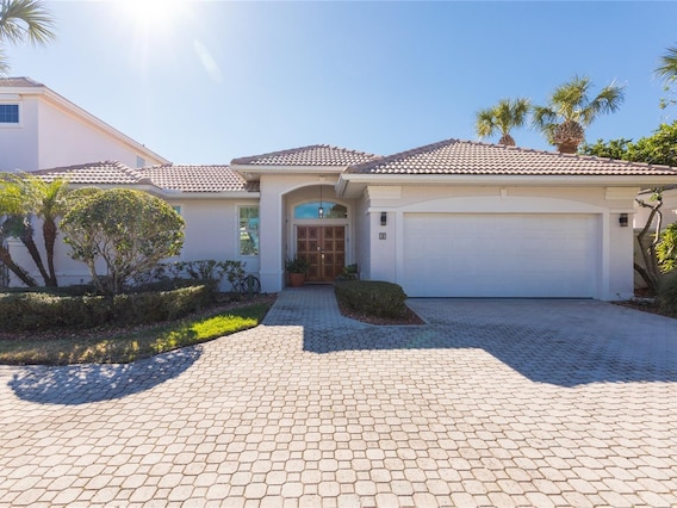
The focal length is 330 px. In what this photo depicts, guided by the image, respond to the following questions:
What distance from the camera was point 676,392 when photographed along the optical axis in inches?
170

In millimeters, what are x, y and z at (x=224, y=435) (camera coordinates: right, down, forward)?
(-1112, 1762, 3183)

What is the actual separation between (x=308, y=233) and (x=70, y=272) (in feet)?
28.8

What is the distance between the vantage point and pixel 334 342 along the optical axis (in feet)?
20.2

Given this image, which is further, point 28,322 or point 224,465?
point 28,322

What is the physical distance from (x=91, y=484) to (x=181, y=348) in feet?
11.0

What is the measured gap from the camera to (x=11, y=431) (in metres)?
3.24

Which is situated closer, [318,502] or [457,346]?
[318,502]

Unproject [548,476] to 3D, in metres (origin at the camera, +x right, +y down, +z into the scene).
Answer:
(1.66, 1.77, 2.73)

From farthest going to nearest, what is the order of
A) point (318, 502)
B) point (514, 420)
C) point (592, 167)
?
point (592, 167) → point (514, 420) → point (318, 502)

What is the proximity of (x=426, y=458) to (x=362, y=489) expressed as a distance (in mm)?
689

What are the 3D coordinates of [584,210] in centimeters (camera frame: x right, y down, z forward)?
(752, -134, 1061)

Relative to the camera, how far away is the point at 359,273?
42.8ft

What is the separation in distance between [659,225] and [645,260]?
123 cm

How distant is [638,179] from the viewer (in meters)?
9.85

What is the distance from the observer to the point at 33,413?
358cm

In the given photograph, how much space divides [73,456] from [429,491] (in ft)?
9.98

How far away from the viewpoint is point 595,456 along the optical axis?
9.88ft

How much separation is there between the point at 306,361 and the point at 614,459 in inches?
143

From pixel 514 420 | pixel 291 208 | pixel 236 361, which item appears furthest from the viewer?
pixel 291 208

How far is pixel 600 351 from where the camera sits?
5.87m

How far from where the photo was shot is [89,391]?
4.13m

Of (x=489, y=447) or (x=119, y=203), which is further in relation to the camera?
(x=119, y=203)
